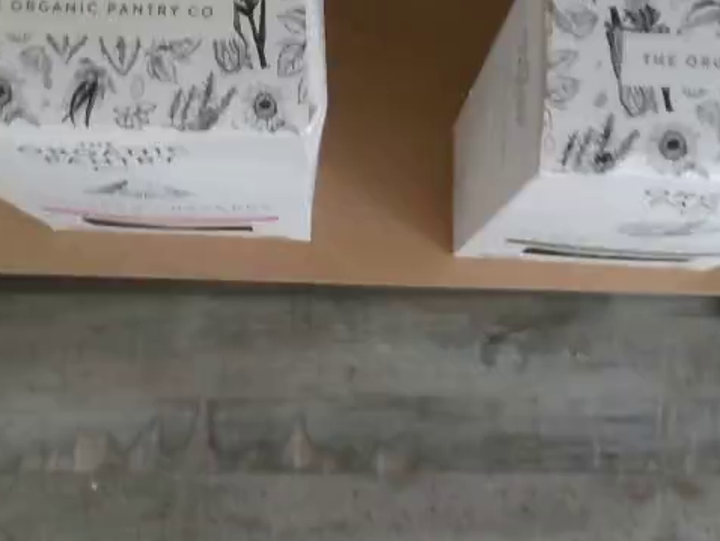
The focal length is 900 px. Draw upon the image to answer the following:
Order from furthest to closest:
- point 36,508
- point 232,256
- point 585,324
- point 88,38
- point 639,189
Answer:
point 585,324
point 36,508
point 232,256
point 639,189
point 88,38

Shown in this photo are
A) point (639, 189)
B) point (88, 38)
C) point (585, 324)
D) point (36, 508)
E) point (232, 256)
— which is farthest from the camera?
point (585, 324)

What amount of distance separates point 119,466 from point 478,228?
0.242 metres

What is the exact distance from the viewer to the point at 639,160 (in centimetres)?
24.9

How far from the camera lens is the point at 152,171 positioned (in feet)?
0.936

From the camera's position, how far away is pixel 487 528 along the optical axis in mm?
483

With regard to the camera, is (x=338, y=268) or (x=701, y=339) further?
(x=701, y=339)

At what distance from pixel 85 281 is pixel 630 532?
322mm

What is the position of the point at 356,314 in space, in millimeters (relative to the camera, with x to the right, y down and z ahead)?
(-2, 24, 497)

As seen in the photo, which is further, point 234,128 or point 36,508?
point 36,508

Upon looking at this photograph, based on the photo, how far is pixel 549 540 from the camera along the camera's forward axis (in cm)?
48.4

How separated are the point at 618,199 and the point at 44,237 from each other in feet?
0.880

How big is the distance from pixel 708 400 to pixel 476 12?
24.4cm

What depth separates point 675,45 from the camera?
0.251 m

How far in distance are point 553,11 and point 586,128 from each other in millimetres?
34

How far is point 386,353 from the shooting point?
0.494 meters

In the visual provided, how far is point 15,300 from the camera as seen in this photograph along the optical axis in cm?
48.6

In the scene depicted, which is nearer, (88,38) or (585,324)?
(88,38)

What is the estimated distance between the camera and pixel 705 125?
25.0cm

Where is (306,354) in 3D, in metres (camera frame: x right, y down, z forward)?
(-0.029, 0.046, 0.492)

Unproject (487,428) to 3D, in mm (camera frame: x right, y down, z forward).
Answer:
(69, 86, 491)

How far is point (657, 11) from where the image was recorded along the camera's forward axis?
0.827ft

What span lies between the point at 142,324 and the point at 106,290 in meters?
0.027
